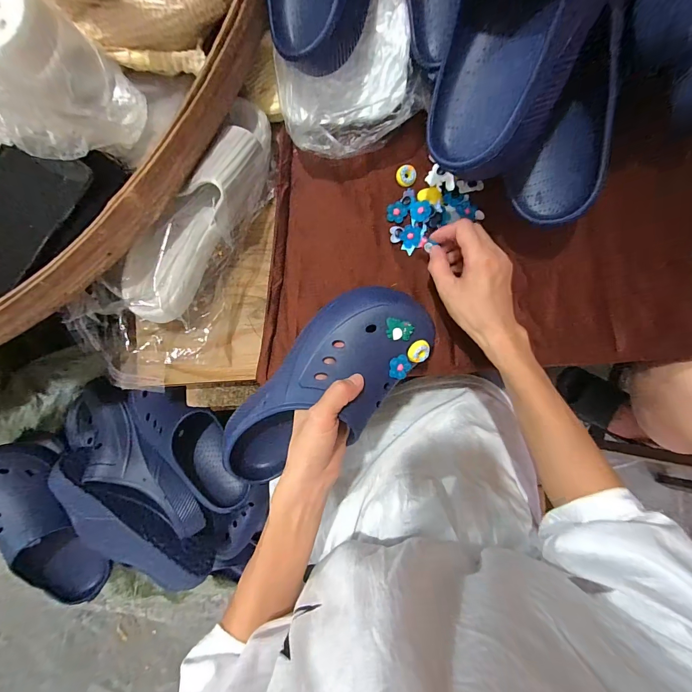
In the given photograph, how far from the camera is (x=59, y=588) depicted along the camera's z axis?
566 mm

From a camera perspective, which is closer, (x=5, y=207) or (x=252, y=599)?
(x=252, y=599)

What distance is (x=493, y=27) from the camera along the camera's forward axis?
0.29 metres

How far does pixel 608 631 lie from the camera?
23.7 cm

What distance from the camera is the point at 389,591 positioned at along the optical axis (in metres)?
0.26

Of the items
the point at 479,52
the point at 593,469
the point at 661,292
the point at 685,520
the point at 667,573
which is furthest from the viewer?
the point at 685,520

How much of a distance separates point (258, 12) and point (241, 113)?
0.295 feet

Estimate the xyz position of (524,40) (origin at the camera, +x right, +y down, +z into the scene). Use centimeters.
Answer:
(14.6, -25.0, 28.5)

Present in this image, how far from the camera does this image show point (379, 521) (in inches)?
15.70

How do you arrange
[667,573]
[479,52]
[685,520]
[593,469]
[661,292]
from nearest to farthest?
[667,573] → [479,52] → [593,469] → [661,292] → [685,520]

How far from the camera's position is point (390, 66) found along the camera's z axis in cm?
36.0

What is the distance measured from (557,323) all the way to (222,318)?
405mm

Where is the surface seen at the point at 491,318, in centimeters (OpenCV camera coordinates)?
(14.1, -2.6, 33.7)

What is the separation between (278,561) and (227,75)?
0.46 metres

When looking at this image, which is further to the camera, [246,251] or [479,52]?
[246,251]

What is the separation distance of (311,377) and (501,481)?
31.6 centimetres

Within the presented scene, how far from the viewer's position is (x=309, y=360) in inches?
13.08

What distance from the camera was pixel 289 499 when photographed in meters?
0.30

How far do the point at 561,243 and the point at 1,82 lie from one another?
1.827 feet

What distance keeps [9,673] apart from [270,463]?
5.203 ft

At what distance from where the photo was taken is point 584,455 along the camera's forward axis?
1.109 ft

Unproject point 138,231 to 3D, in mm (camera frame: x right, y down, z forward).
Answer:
(-205, -113, 344)
